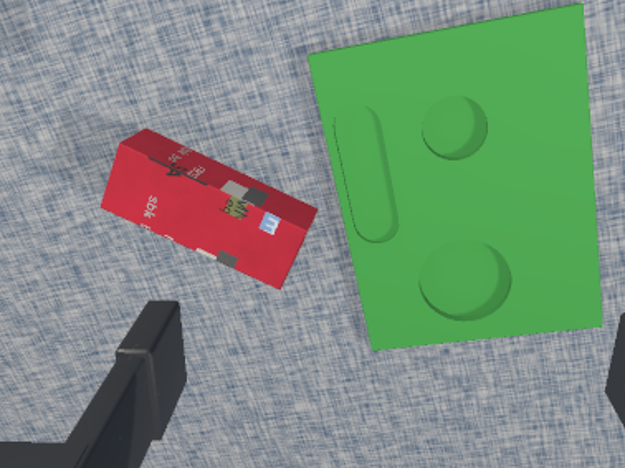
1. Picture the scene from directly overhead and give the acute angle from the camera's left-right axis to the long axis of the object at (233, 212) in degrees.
23 degrees.
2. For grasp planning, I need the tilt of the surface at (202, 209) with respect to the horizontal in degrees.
0 degrees.
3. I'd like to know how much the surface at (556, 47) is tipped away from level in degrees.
0 degrees.
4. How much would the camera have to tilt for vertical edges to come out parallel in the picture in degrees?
65 degrees.
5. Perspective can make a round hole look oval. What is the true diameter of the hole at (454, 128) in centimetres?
3 centimeters.
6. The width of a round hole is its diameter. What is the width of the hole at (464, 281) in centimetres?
5 centimeters.
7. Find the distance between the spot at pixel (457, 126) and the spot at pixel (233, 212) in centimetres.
12 centimeters.
